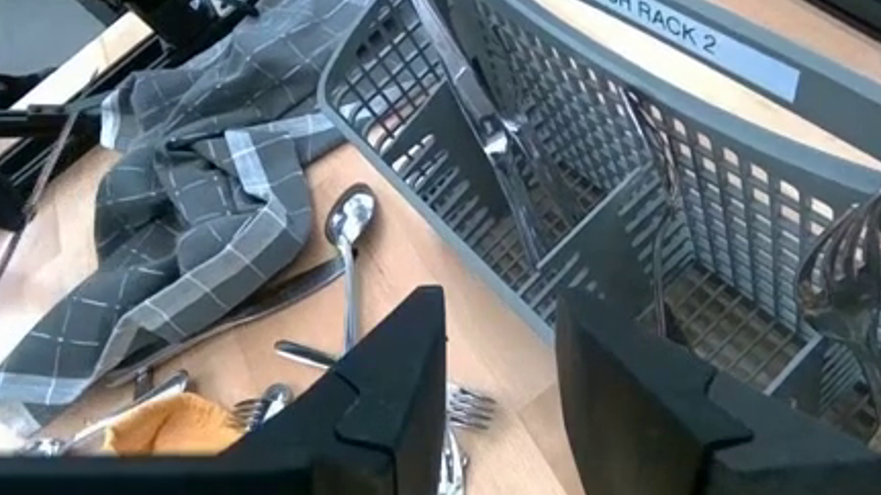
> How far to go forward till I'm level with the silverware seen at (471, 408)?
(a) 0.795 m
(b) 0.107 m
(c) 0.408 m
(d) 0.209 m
(d)
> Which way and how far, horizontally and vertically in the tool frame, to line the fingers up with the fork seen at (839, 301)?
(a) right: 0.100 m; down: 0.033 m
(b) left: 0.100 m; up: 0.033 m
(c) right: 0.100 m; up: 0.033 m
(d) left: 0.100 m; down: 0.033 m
(a)
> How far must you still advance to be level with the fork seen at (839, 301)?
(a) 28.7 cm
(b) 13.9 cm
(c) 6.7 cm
(c)
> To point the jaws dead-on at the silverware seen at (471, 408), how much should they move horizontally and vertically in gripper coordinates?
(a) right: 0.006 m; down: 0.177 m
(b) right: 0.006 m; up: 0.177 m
(a)
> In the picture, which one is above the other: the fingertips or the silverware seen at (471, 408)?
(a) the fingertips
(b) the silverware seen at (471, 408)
(a)
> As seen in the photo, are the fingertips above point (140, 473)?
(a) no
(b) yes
(b)
